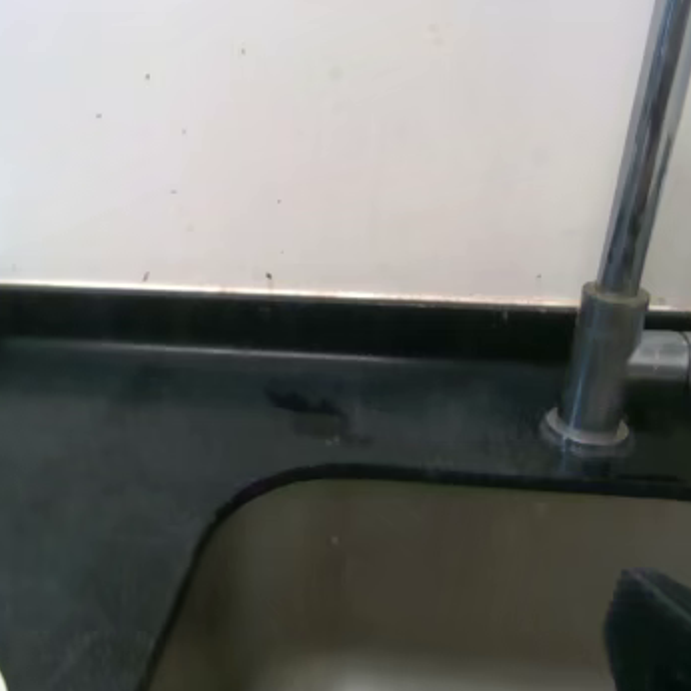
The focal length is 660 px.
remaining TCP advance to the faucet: 0.27 m
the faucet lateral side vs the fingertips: right
